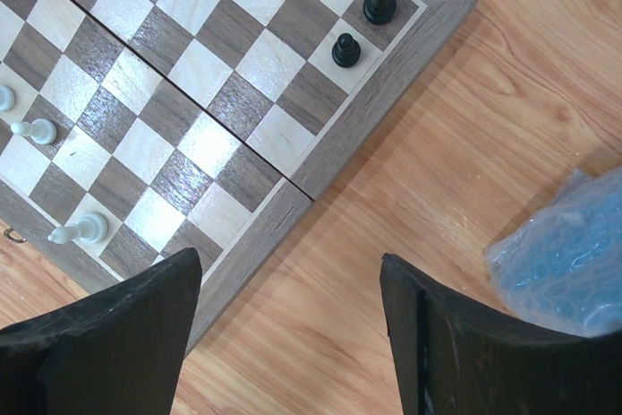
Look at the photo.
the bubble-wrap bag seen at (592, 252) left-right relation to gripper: right
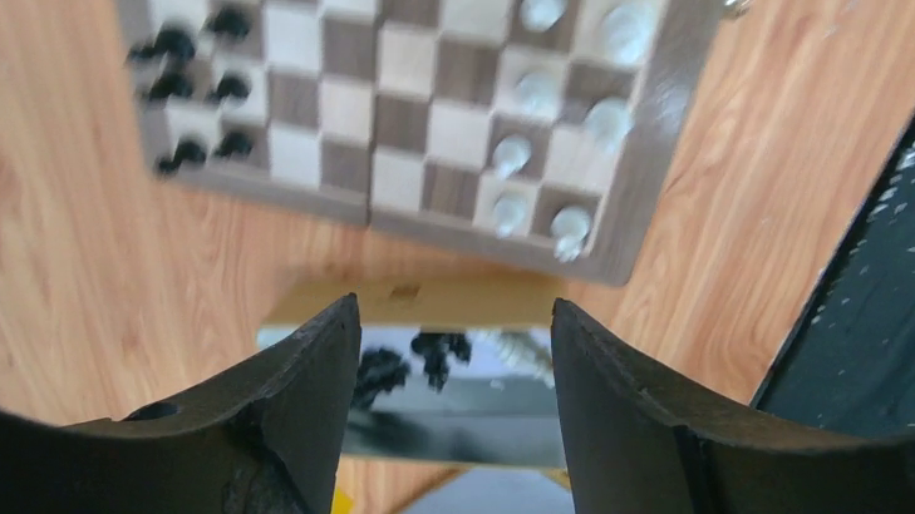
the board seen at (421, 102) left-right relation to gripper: left
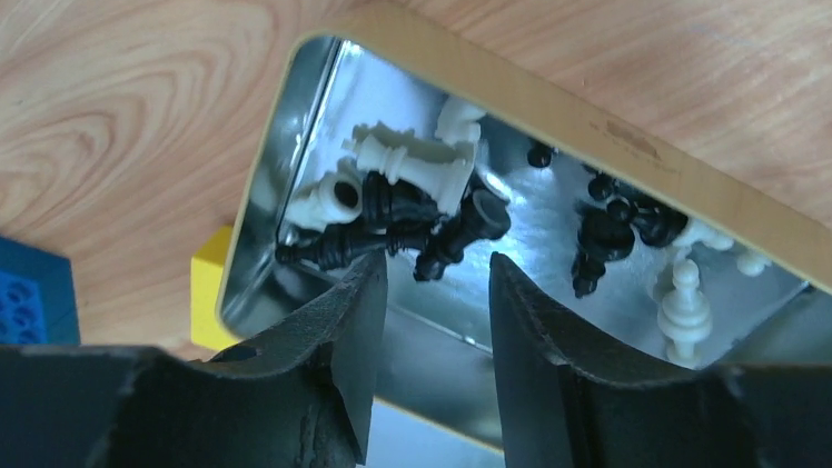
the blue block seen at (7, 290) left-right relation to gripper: left
